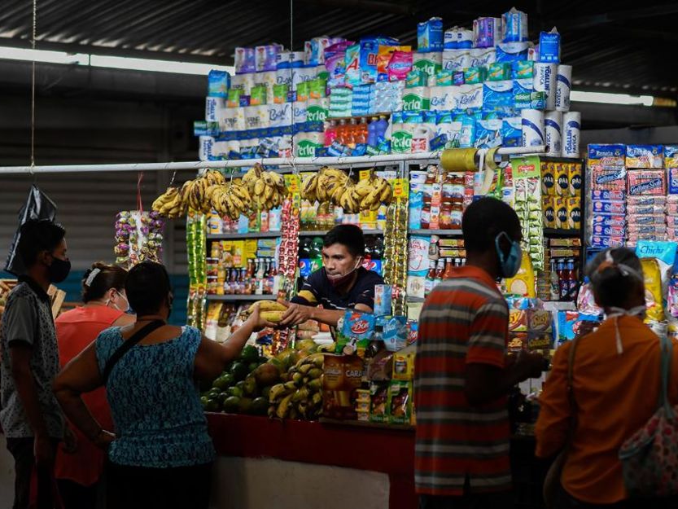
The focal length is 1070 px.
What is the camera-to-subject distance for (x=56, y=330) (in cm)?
547

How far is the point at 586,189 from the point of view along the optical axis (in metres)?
8.47

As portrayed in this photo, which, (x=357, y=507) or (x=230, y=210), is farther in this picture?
(x=230, y=210)

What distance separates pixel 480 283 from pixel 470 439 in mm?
530

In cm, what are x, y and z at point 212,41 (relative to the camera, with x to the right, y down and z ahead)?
(-131, -221, 1113)

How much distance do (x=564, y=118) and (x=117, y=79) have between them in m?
5.13

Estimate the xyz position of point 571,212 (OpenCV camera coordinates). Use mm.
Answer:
(1789, -319, 8197)

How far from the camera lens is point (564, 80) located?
26.4ft

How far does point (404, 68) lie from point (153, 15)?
2.93m

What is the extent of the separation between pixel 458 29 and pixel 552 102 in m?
0.95

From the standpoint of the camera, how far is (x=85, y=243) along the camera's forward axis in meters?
13.2

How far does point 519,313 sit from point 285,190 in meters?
2.59

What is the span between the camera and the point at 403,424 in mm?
4775

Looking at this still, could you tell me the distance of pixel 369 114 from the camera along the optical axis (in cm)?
856

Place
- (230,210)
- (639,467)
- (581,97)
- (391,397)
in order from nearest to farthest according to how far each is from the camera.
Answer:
(639,467)
(391,397)
(230,210)
(581,97)

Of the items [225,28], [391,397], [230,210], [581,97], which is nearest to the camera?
[391,397]

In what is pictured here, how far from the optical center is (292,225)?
8.38 m

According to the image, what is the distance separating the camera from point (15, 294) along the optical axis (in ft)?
16.3

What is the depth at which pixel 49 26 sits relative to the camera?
33.1ft

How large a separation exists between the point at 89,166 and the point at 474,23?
3.16m

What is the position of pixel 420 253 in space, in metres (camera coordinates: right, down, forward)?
(0.63, -0.01, 8.24)

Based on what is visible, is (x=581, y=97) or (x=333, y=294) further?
(x=581, y=97)
